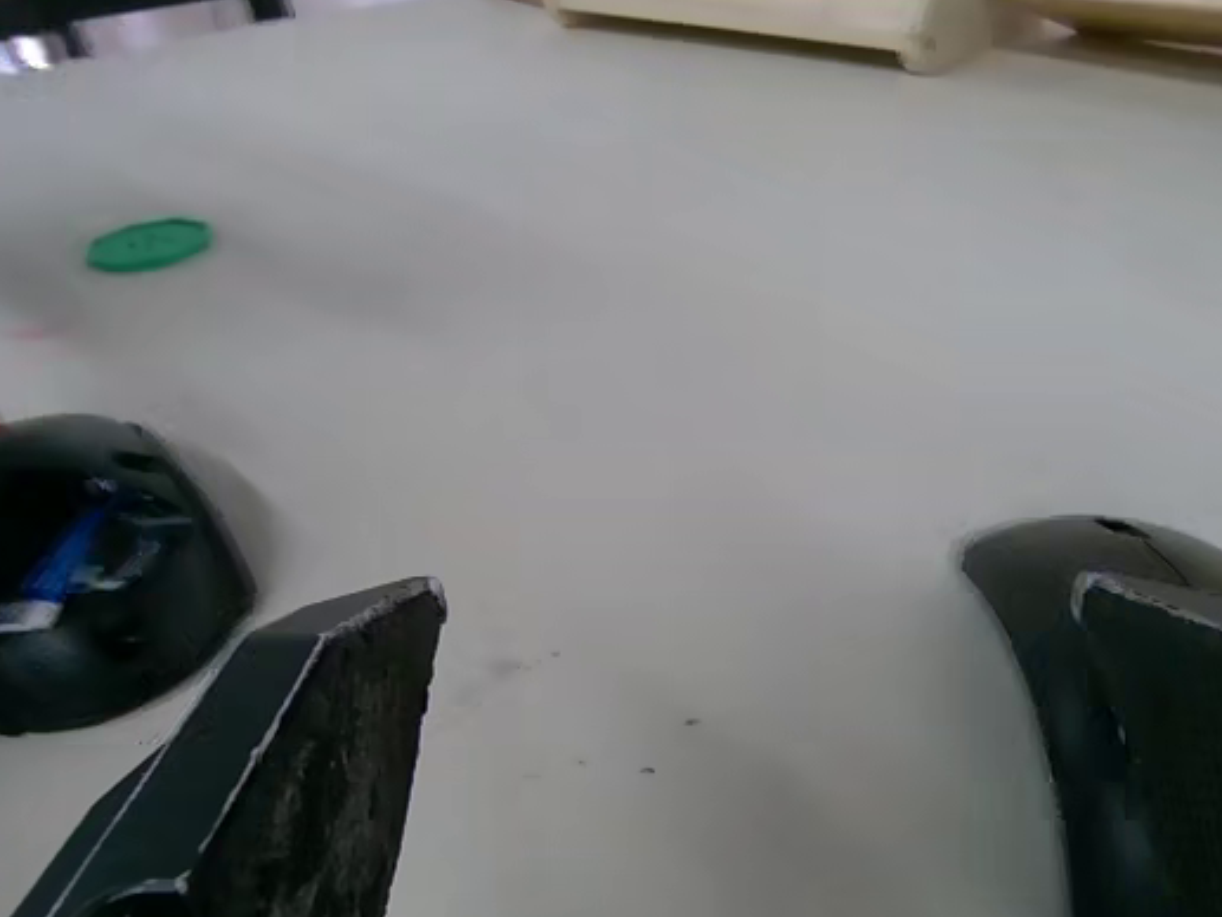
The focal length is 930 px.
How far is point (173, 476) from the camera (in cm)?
20.0
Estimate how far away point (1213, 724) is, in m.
0.075
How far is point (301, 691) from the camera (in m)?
0.067
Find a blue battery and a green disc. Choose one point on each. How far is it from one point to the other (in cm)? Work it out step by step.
Blue battery: at (62, 558), depth ≈ 18.0 cm
Green disc: at (150, 242), depth ≈ 37.2 cm
Offset in the image plane ≈ 15.6 cm
Depth offset = 37.2 - 18.0 = 19.2 cm
Straight-line distance = √(offset in the image plane² + depth offset²) = √(15.6² + 19.2²) = 24.7 cm
